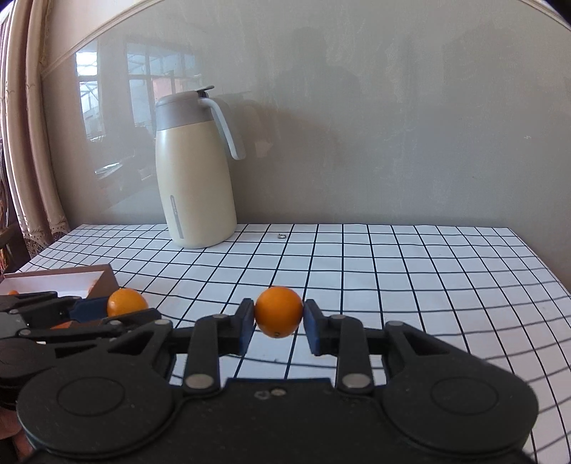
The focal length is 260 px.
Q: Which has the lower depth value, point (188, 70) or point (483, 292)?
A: point (483, 292)
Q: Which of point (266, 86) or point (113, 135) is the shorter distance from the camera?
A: point (266, 86)
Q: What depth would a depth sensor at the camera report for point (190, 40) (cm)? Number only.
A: 40.6
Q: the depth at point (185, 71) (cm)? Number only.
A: 44.0
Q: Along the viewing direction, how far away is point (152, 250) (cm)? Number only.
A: 47.3
